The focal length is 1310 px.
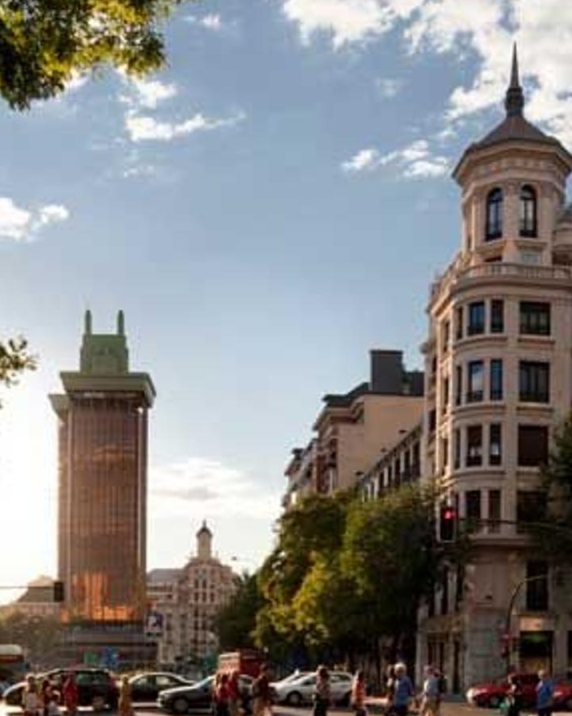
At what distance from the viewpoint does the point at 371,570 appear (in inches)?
2623

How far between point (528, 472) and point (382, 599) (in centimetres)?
978

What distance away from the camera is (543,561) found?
66017 mm

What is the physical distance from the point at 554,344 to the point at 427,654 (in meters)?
19.5

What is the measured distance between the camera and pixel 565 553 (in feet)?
206

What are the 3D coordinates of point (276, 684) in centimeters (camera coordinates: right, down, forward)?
(-42, 1437, 5768)

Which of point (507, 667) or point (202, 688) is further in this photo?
point (507, 667)

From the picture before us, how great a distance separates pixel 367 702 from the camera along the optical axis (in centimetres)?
5981

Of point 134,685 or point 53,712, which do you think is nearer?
point 53,712

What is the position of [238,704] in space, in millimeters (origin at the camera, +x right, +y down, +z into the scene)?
(-1139, 8214, 31052)

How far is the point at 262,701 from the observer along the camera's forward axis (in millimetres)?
32935

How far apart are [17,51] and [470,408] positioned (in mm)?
57293

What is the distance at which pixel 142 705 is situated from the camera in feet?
171

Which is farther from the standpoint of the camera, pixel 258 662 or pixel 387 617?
pixel 387 617

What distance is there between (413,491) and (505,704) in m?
25.7

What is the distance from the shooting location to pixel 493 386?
6762 cm

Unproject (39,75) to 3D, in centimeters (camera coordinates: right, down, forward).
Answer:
(-228, -261, 1224)

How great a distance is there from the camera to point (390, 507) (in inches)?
2662

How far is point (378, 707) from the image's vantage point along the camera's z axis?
177 feet

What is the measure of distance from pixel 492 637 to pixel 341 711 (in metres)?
17.6

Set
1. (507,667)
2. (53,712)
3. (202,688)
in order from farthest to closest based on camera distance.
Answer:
(507,667) > (202,688) > (53,712)

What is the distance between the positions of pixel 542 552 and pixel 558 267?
14.9 metres

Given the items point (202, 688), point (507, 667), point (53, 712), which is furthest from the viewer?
point (507, 667)
